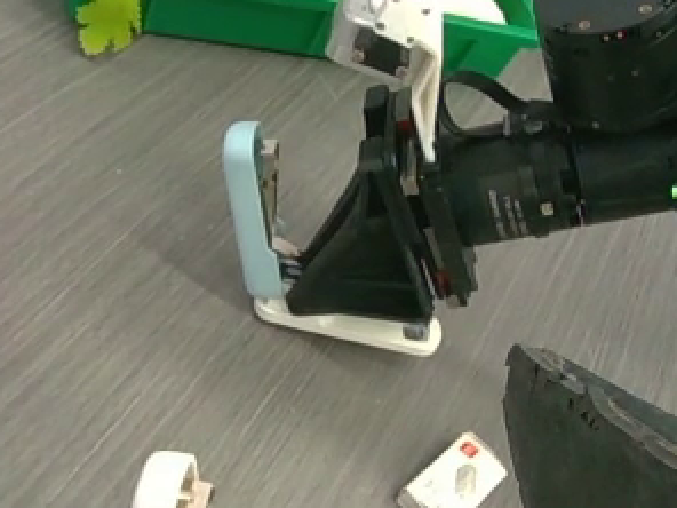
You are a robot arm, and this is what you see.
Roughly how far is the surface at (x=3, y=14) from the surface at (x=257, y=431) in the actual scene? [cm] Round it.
33
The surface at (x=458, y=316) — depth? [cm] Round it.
56
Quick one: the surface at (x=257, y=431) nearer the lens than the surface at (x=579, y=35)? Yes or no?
No.
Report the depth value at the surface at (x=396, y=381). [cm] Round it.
51
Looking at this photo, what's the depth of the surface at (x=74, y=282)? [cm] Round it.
47
